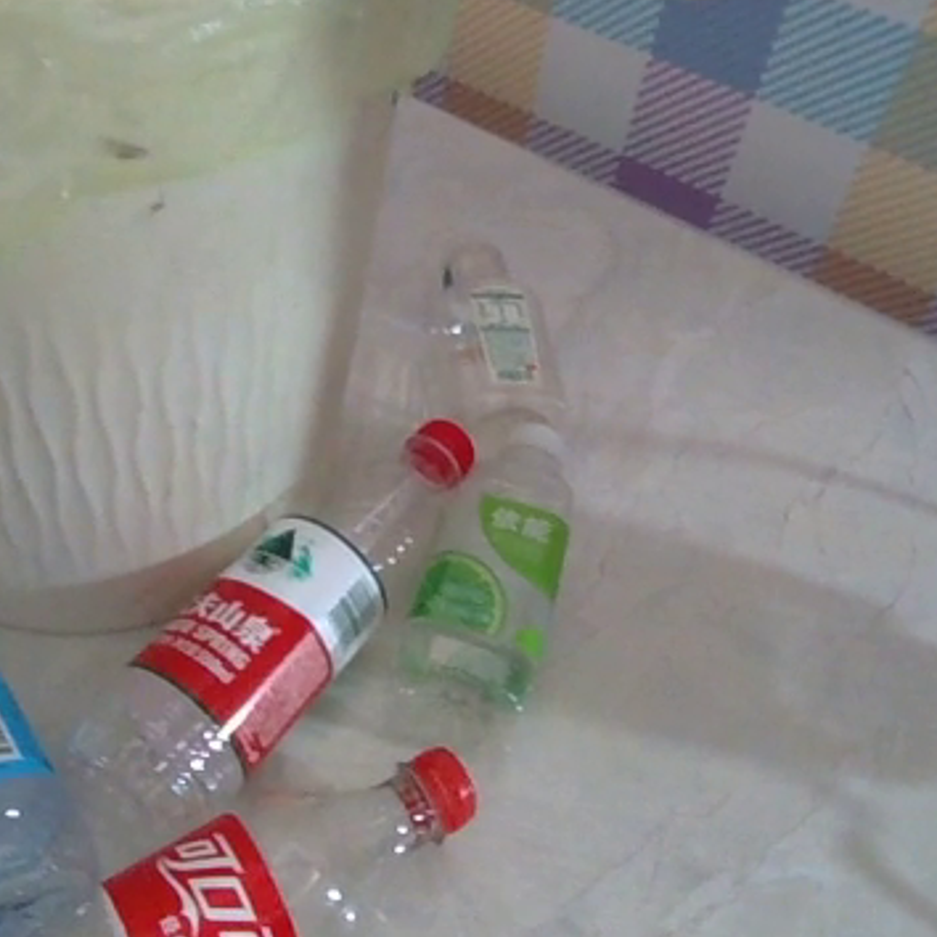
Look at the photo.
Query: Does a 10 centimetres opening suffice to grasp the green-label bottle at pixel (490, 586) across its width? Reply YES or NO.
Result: YES
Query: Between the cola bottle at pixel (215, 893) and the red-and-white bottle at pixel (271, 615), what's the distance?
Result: ~10.2 centimetres
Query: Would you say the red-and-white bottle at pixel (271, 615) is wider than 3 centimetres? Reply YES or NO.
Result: YES
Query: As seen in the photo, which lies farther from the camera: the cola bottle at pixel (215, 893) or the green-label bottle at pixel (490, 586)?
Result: the green-label bottle
